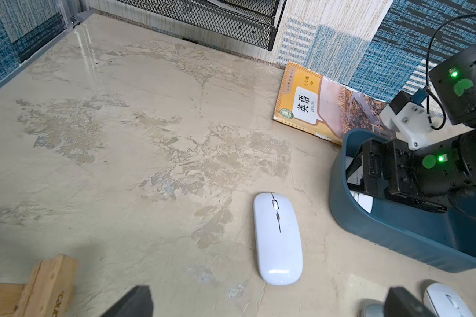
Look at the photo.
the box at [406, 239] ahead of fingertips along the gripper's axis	17.3 centimetres
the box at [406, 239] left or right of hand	right
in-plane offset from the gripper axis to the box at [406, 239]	right 17.2 centimetres / down 13.9 centimetres
